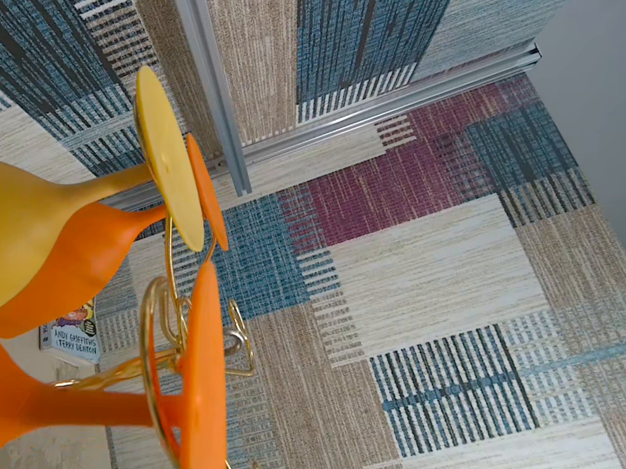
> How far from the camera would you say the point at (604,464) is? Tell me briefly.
Looks like 78.2 centimeters.
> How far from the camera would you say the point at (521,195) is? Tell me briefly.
Looks like 88.5 centimeters.
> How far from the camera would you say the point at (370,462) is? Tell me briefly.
Looks like 76.7 centimeters.
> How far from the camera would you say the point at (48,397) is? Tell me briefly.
Looks like 9.4 centimeters.
